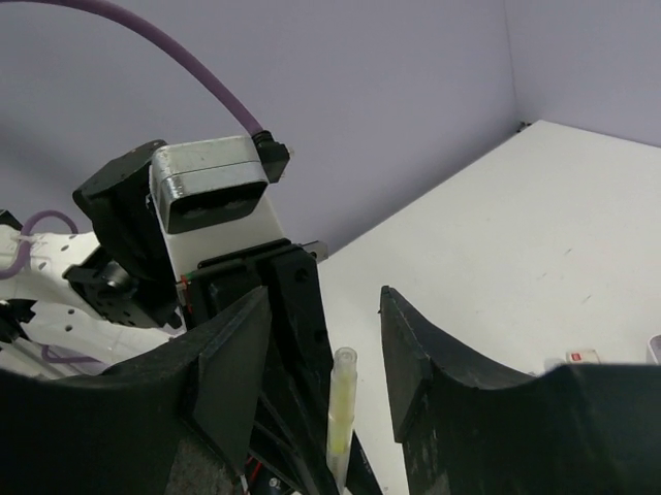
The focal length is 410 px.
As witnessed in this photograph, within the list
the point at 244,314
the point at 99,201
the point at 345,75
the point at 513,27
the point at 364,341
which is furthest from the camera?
the point at 513,27

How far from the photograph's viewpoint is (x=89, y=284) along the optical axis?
29.2 centimetres

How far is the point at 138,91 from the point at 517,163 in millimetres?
651

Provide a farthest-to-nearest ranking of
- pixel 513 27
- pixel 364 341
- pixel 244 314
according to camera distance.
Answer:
pixel 513 27, pixel 364 341, pixel 244 314

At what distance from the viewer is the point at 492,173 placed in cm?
76.8

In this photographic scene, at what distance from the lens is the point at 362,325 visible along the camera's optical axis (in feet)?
2.02

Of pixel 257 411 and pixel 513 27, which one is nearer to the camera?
pixel 257 411

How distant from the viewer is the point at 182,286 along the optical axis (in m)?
0.19

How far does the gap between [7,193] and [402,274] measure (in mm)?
581

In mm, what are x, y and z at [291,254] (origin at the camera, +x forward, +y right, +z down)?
(202, -24, 5)

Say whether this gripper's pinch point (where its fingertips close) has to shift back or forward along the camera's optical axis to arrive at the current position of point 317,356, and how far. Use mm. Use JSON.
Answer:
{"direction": "forward", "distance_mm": 46}

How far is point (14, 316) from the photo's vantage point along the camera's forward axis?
1.376ft

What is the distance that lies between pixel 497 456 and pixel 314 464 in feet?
0.50

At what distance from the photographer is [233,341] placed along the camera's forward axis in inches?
3.89

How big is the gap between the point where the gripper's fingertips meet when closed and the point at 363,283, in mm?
538

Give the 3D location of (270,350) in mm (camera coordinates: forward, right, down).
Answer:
(189, -32, 49)

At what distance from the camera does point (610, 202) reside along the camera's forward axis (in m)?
0.60

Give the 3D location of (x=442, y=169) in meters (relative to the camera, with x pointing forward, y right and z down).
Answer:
(0.858, 0.218, -0.159)

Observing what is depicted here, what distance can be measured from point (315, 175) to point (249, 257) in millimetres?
555

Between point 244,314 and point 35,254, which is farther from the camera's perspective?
point 35,254

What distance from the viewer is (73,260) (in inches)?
12.52

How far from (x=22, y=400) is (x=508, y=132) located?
3.223ft

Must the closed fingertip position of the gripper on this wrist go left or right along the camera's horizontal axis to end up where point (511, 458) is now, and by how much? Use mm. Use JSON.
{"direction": "right", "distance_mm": 24}

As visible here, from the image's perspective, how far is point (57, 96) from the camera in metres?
0.53

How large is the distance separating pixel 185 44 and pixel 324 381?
0.54 metres

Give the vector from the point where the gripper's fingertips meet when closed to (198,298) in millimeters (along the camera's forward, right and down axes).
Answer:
(37, -59, 6)

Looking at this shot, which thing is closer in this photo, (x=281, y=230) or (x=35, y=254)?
(x=281, y=230)
